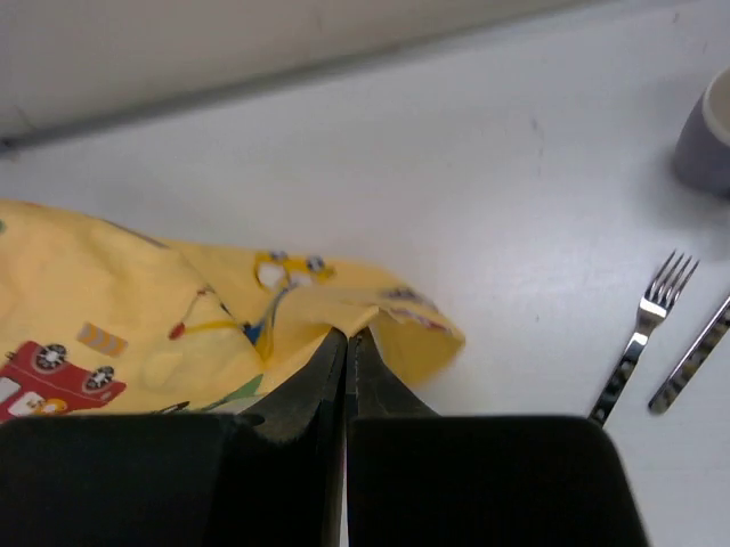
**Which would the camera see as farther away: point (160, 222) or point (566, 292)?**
point (160, 222)

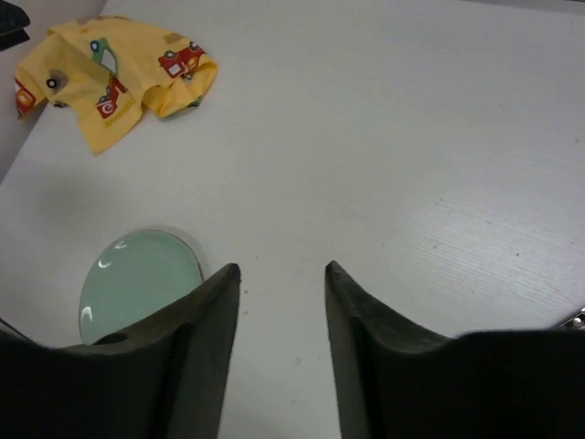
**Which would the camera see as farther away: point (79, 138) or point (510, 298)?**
point (79, 138)

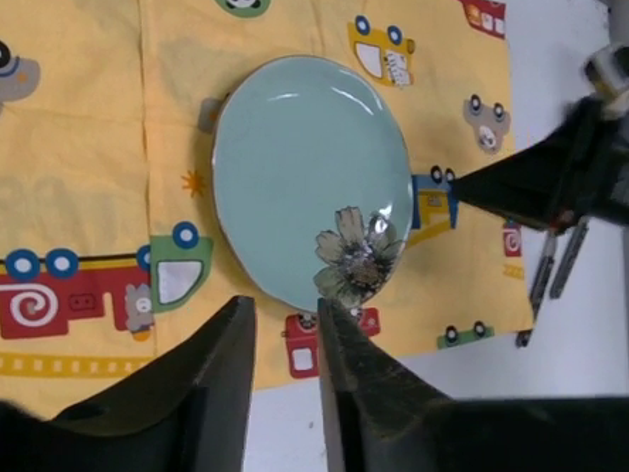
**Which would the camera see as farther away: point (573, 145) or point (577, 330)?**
point (577, 330)

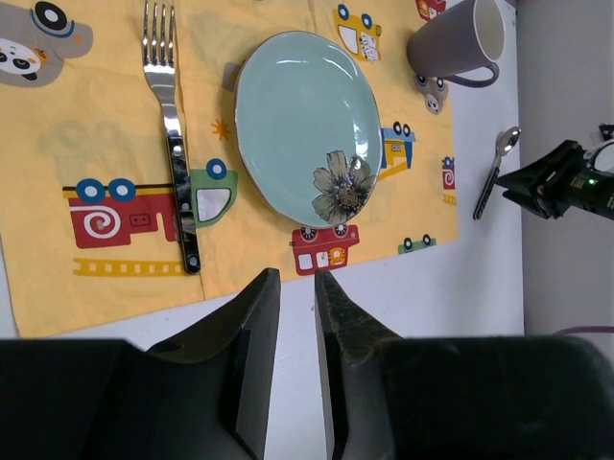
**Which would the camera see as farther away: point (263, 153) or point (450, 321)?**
point (450, 321)

